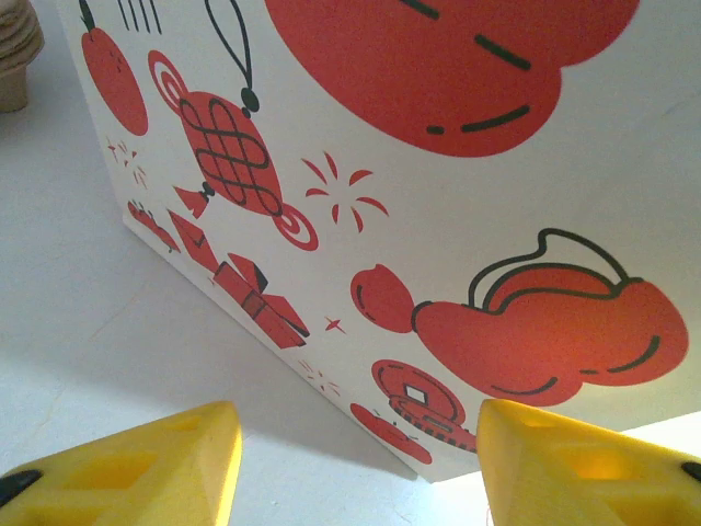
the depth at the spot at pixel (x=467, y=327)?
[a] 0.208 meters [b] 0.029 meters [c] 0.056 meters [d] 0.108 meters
[d]
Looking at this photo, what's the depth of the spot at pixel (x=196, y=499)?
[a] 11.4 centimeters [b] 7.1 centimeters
[b]
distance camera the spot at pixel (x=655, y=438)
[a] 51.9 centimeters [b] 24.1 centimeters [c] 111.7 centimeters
[b]
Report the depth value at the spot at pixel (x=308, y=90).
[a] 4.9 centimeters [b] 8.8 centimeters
[b]
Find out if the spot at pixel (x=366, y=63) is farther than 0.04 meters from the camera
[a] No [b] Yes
[b]
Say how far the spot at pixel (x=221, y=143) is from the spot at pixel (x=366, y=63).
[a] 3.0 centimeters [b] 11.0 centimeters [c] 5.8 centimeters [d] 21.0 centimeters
[c]
